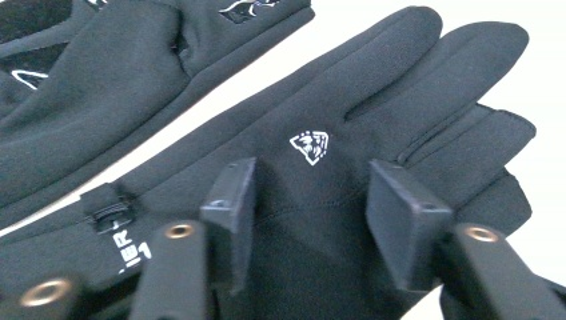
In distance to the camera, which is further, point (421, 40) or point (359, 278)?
point (421, 40)

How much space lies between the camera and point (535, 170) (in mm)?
115

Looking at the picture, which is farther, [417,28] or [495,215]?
[417,28]

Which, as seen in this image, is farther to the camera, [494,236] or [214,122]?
[214,122]

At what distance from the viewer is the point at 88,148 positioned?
0.353ft

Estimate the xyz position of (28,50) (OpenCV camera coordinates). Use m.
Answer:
(-0.110, -0.048, 0.125)

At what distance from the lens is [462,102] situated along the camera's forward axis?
101 millimetres

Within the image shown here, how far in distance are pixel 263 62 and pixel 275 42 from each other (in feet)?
0.04

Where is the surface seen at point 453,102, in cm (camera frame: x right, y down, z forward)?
(5.9, -2.0, 10.0)

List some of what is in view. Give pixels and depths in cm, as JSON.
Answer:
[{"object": "small white logo", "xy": [310, 148], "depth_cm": 9.4}]

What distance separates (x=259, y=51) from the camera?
13.7cm

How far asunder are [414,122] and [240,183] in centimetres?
6.1

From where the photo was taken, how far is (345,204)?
8.8 centimetres

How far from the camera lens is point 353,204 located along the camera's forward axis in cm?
8.8

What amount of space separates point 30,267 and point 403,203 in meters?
0.11

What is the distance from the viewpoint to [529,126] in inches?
4.70

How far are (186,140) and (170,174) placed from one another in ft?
0.04

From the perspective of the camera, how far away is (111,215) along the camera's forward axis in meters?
0.09
